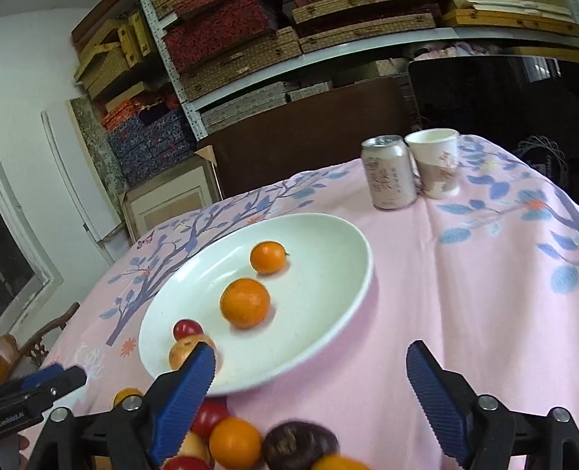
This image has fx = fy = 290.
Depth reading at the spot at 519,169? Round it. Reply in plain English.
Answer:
Roughly 31 cm.
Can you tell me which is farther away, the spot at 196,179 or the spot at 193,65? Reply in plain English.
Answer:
The spot at 196,179 is further away.
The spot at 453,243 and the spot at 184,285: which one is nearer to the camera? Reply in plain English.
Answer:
The spot at 453,243 is closer.
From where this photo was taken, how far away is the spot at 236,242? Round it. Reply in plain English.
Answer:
The spot at 236,242 sits about 39 cm away.
